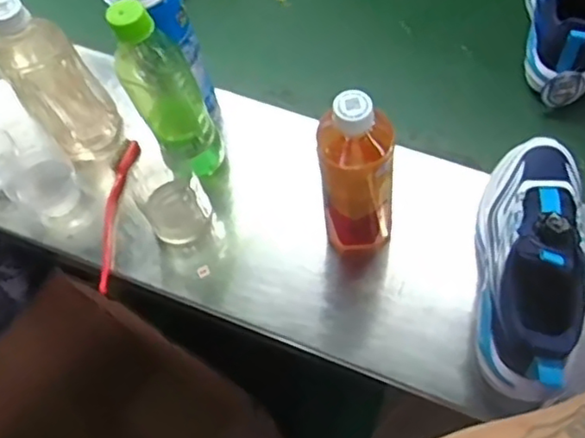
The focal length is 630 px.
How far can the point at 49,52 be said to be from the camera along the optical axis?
0.59 metres

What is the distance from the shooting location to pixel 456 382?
54.4 cm

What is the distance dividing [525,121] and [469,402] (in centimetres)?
32.3

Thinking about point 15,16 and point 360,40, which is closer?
point 15,16

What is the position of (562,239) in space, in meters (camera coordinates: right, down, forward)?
(0.210, 0.016, 0.470)

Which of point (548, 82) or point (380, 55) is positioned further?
point (380, 55)

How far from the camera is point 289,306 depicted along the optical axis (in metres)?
0.59

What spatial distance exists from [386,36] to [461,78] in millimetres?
106

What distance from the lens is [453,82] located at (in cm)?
71.8

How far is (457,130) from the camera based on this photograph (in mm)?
685

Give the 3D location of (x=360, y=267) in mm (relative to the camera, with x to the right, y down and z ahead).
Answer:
(65, 46, 597)

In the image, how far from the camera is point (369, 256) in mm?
595

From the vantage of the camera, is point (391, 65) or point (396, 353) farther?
point (391, 65)

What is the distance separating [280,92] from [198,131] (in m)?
0.17

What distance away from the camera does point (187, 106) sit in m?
0.58

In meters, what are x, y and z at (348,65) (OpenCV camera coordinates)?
(0.067, -0.183, 0.743)

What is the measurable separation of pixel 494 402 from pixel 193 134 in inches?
14.32

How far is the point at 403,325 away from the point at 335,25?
1.326 ft

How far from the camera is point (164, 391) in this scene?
1360mm

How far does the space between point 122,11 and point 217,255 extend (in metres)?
0.25

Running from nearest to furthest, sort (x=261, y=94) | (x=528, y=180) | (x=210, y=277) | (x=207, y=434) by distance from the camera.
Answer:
(x=528, y=180) → (x=210, y=277) → (x=261, y=94) → (x=207, y=434)

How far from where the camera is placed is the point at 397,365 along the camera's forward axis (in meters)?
0.56

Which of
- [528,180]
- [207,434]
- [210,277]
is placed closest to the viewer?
[528,180]
